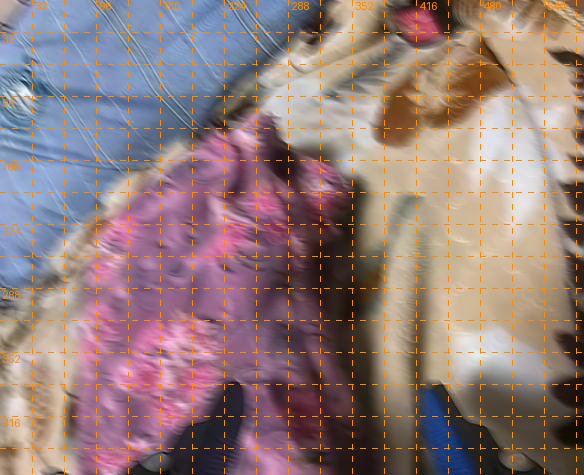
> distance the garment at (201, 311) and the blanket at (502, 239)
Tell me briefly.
Just about 5.7 inches.
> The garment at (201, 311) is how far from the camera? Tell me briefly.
Around 6.8 inches.
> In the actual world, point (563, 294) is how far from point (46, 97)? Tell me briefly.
Just about 28.1 inches.
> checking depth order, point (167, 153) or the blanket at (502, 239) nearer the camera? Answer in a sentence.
The blanket at (502, 239) is closest.
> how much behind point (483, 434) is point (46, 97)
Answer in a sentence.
That's about 17.0 inches.
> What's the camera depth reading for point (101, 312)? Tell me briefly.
Close to 8.9 inches.
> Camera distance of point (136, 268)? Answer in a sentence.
I'd estimate 8.7 inches.
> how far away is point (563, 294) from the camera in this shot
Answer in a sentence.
Point (563, 294) sits about 4.8 inches away.
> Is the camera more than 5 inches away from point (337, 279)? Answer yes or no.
yes
